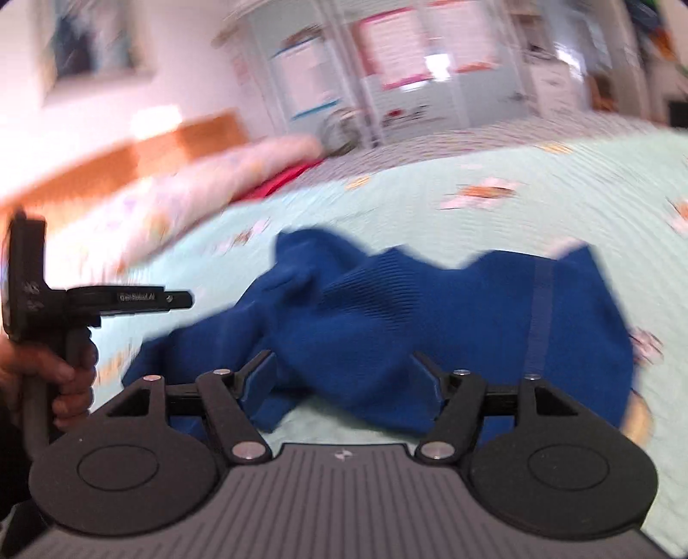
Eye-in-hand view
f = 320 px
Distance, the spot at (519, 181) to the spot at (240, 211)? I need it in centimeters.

Close to 85.8 centimeters.

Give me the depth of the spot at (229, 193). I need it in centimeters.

It's about 109.1 centimeters away.

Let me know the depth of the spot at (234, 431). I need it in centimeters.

Roughly 6.3 centimeters.

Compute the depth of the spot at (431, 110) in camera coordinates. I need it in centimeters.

The camera is 210.2 centimeters from the spot at (431, 110).

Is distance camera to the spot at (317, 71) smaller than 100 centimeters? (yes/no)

no

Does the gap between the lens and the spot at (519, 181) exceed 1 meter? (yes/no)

no

